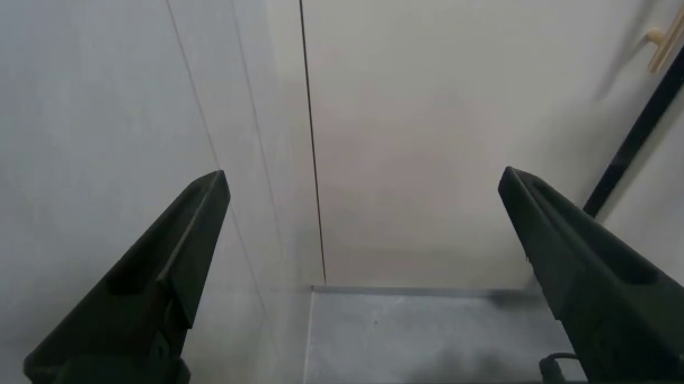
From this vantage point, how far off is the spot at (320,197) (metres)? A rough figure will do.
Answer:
Roughly 0.55 metres
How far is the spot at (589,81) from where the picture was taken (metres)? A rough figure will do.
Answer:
Roughly 0.40 metres
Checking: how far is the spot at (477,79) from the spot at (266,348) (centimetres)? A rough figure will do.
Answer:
Roughly 37 centimetres
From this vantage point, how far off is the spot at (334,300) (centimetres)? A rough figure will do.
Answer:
Roughly 77 centimetres
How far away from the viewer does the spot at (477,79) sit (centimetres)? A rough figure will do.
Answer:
Roughly 41 centimetres
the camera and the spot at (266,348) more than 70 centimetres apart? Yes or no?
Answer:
No
